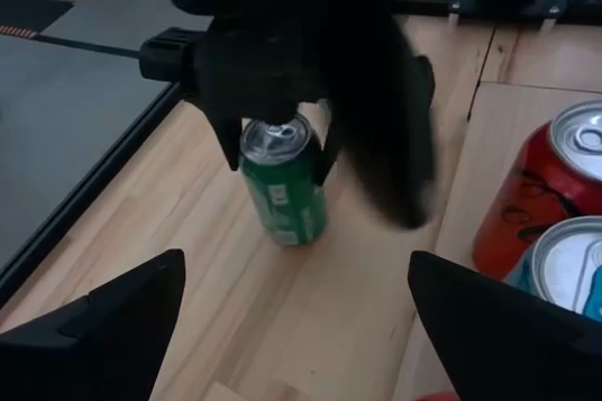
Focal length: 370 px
If the robot picked up the green can @ <281, 149>, it would carry it to the red can @ <563, 184> by moving it to the right in the frame.
For the green can @ <281, 149> to get to the blue-topped can @ <568, 271>, it must be dragged across the image to the right.
Along the image's vertical axis, the blue-topped can @ <568, 271> is displaced from the green can @ <281, 149> in this direction: down.
For the red can @ <563, 184> versus the blue-topped can @ <568, 271> in the camera frame, the vertical direction is up.
